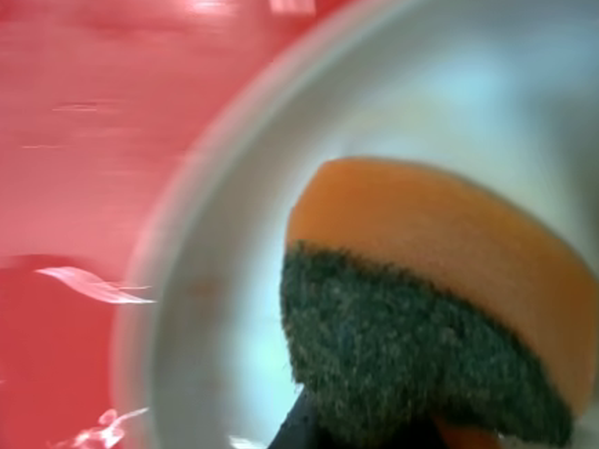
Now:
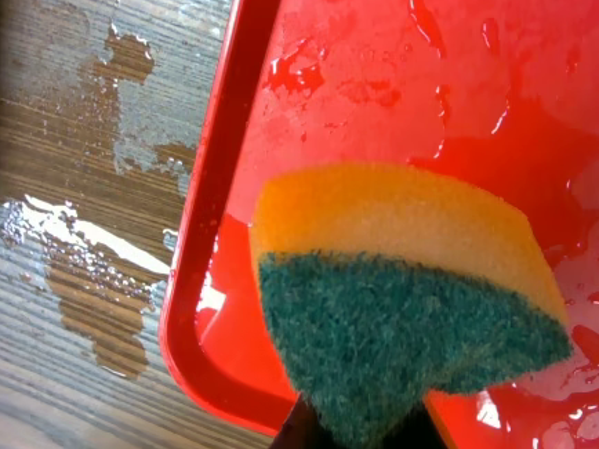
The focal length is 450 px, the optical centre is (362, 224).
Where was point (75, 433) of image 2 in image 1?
out of view
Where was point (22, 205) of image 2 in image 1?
out of view
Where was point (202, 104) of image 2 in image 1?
out of view
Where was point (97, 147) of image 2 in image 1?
out of view
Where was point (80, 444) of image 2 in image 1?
out of view
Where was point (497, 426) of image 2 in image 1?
out of view
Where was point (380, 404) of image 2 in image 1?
on the gripper
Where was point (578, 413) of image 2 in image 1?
out of view
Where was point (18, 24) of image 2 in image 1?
out of view
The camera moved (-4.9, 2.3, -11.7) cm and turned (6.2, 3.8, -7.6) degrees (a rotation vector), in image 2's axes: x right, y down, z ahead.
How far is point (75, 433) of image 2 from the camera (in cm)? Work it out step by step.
In image 1: out of view, so can't triangulate
Depth ≈ 26.9 cm
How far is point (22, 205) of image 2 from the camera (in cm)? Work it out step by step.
In image 1: out of view, so can't triangulate
Depth ≈ 22.4 cm
